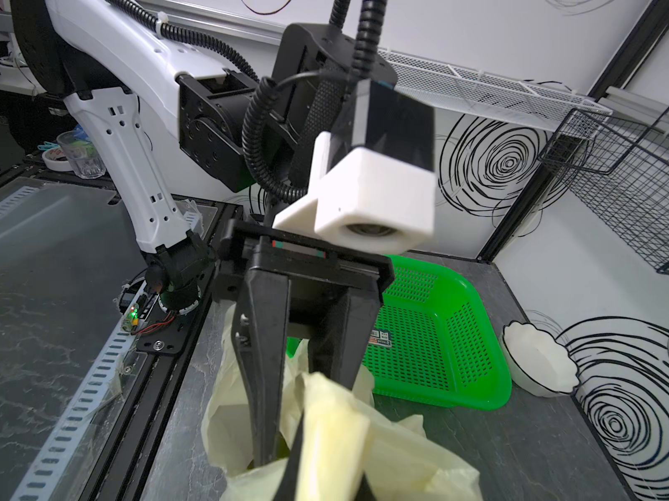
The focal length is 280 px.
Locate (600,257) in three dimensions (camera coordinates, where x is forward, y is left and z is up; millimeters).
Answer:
(594, -538, -14)

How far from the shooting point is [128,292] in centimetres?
50.6

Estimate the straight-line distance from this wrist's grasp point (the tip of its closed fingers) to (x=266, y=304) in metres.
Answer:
0.049

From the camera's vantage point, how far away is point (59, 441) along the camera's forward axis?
341 millimetres

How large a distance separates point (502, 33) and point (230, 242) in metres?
0.654

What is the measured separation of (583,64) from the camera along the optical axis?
1.875ft

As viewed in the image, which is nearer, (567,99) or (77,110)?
(77,110)

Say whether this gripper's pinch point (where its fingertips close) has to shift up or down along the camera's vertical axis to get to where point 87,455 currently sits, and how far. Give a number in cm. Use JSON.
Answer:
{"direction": "down", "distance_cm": 19.0}

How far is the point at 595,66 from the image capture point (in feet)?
1.882

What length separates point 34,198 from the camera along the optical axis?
24.07 inches

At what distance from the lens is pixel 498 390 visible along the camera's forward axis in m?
0.430

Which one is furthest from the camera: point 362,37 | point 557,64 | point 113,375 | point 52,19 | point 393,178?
point 557,64

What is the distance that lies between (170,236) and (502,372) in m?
0.540

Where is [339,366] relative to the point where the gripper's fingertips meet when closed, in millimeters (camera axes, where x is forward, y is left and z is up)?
(39, -6, -1)

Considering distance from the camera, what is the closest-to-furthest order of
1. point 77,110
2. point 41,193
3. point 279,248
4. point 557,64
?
point 279,248
point 77,110
point 557,64
point 41,193

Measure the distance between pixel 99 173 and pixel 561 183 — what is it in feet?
3.838

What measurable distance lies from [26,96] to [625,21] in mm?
1629

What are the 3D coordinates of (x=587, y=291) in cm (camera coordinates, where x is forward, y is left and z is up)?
(60.5, -52.2, -7.9)

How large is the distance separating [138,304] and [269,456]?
0.478 metres

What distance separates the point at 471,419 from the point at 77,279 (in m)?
0.741

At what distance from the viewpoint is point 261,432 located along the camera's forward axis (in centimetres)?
11.3

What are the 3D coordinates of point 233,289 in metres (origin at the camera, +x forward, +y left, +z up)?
(0.169, 0.063, -0.023)

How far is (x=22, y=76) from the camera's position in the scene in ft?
2.885

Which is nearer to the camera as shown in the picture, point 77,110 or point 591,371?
point 77,110

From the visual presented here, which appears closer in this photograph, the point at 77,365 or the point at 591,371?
the point at 77,365

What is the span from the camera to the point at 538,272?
2.349 feet

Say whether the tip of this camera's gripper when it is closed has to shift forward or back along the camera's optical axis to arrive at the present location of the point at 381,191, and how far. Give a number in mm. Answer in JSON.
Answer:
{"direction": "back", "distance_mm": 19}
